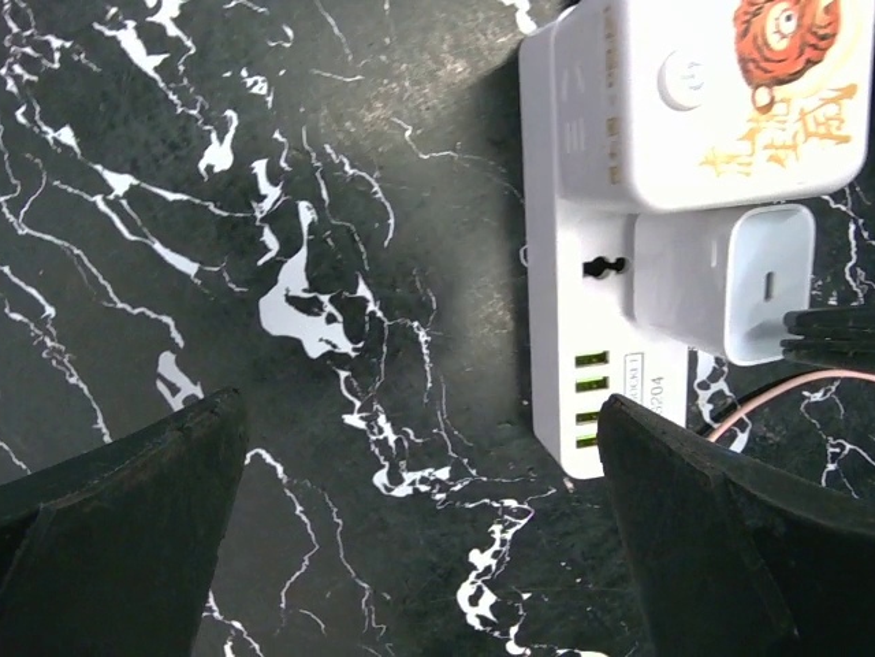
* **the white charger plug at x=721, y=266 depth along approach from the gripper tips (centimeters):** 3
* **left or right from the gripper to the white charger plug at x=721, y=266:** right
